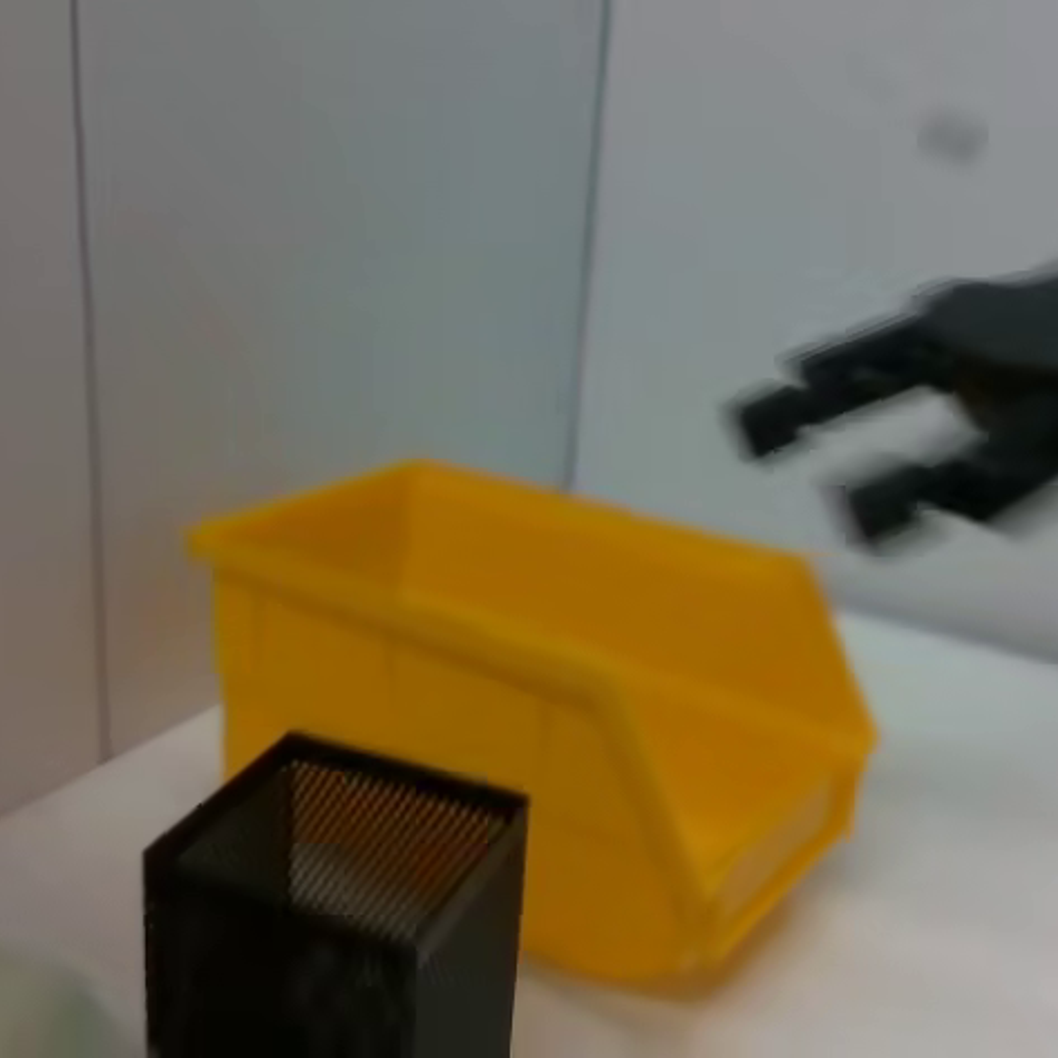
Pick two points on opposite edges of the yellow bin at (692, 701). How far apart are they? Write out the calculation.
Physical size ~ 23.7 cm
Edge pixels: (218, 639), (851, 809)
Apparent size = sqrt((851 - 218)**2 + (809 - 639)**2) = 655 px
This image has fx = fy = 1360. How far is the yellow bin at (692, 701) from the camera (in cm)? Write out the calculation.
Distance = focal length * physical size / apparent size = 1360 * 23.7 / 655 = 49.2 cm
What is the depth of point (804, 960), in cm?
47.6
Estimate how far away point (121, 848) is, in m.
0.520
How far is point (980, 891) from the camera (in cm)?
52.0
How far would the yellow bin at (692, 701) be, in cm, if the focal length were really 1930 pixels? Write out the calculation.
Distance = focal length * physical size / apparent size = 1930 * 23.7 / 655 = 69.8 cm
